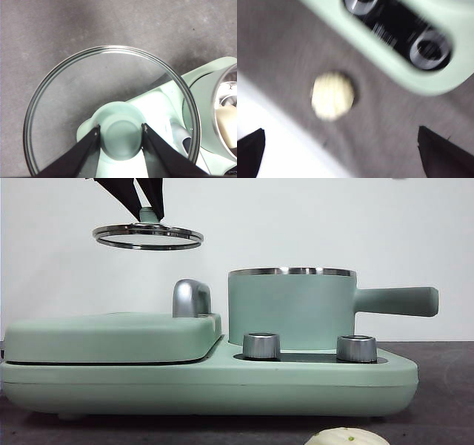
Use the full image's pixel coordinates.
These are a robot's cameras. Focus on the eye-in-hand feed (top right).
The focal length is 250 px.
In which direction and by how much should the end effector translate sideways to align with the pleated bun near (332,96)? Measure in millimetres.
Left: 12 millimeters
i need the depth for the pleated bun near (332,96)
a) 596 millimeters
b) 300 millimeters
b)
